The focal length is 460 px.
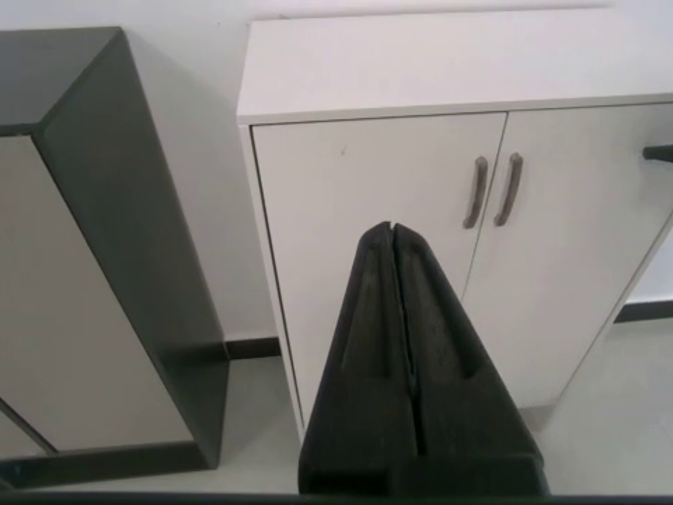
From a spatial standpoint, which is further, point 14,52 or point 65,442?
point 65,442

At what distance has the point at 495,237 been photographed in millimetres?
528

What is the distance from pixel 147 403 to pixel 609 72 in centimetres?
74.3

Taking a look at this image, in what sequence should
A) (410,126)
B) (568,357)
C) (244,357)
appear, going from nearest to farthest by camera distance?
(410,126) < (568,357) < (244,357)

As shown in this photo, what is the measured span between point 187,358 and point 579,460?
0.770m

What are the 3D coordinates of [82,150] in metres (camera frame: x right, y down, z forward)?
(-0.255, -0.102, 0.465)

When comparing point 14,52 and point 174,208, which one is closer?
point 14,52

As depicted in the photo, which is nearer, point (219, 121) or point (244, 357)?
point (219, 121)

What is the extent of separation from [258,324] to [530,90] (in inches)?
29.09

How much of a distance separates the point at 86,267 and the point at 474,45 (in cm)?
49.8

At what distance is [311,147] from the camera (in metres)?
0.424

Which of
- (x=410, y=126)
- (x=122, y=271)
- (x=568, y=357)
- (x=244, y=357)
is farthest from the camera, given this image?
(x=244, y=357)

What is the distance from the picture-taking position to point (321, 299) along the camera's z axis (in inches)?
22.24

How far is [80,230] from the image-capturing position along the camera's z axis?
473mm

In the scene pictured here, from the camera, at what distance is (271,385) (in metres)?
1.001

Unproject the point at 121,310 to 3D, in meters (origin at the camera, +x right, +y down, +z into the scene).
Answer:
(-0.259, 0.070, 0.556)

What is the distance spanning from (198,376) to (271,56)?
563 millimetres

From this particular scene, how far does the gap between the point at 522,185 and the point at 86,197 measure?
453 mm

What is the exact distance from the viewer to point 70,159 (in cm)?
44.3

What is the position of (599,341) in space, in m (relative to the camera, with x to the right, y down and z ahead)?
(0.415, 0.140, 0.694)

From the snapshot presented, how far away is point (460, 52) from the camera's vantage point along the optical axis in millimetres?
493

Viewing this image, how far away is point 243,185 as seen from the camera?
75.7cm

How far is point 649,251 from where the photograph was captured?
567 mm
